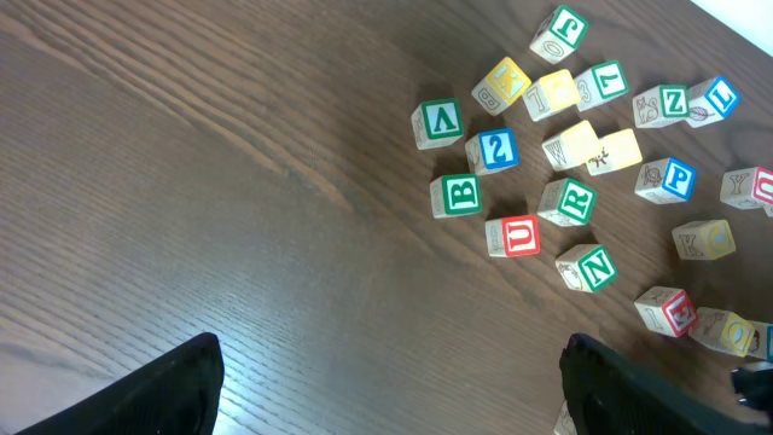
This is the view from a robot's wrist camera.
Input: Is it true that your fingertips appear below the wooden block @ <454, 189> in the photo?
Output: yes
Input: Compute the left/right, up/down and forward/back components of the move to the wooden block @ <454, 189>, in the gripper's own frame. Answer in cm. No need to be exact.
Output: 5 centimetres to the right; 4 centimetres down; 21 centimetres forward
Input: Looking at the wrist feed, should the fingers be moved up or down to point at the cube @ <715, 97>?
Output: up
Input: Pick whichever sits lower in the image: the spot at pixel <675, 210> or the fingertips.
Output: the fingertips
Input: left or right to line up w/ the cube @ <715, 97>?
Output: right
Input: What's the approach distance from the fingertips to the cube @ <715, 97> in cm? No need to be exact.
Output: about 29 centimetres
